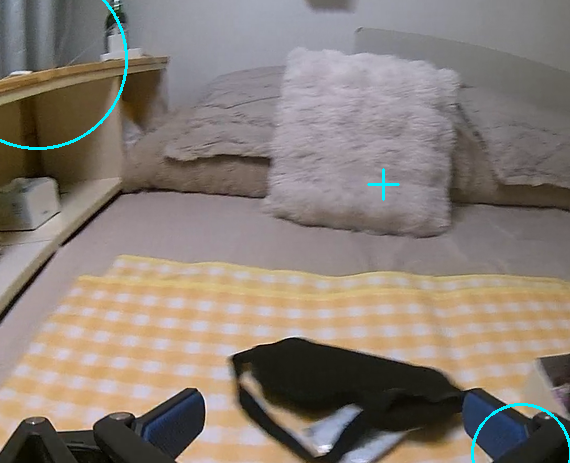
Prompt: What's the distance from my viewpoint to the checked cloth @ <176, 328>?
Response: approx. 45.7 centimeters

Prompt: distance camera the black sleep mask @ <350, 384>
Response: approx. 35.2 centimeters

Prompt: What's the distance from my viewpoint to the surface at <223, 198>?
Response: approx. 86.2 centimeters

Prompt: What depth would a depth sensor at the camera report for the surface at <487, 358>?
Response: approx. 40.4 centimeters

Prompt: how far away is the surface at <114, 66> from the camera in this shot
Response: approx. 77.2 centimeters

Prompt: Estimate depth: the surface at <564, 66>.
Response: approx. 102.3 centimeters

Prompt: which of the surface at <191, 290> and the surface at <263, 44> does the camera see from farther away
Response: the surface at <263, 44>

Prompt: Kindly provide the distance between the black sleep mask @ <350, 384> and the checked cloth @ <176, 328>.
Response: approx. 22.4 centimeters

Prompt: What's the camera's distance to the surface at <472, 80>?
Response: approx. 109.3 centimeters

